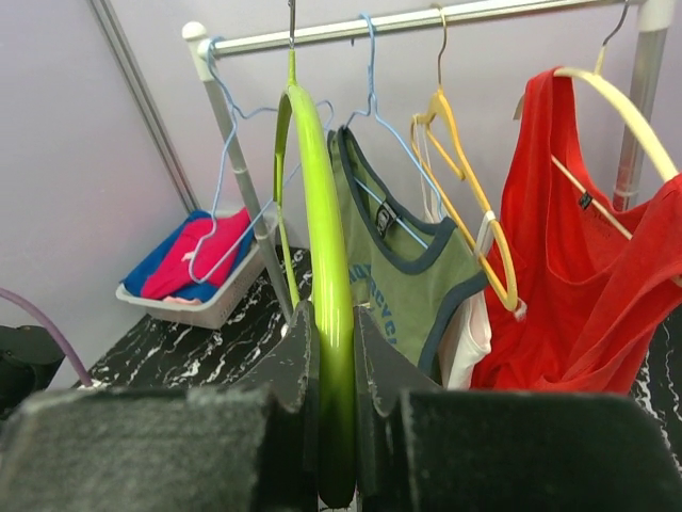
At what distance from the camera does the point at 145,47 appear?
1) 173.3cm 2) 88.5cm 3) 339.3cm 4) 664.1cm
2
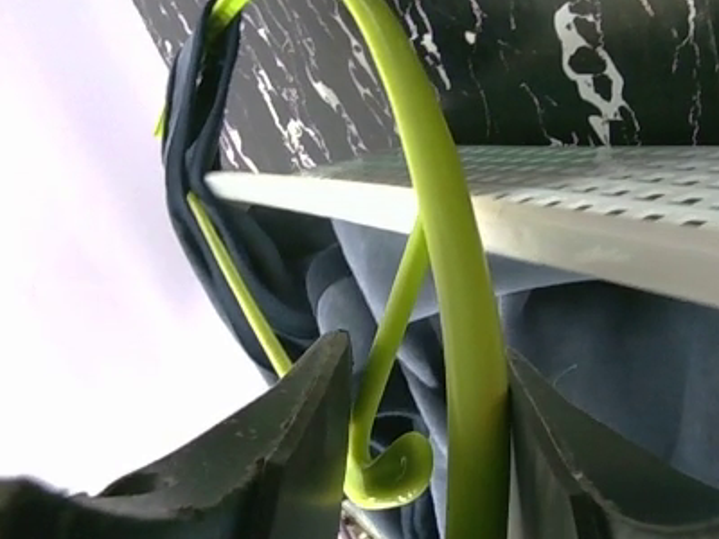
At what distance from the camera does the point at 326,485 appear?
1) 2.9cm 2) 10.4cm 3) 6.8cm 4) 4.4cm
2
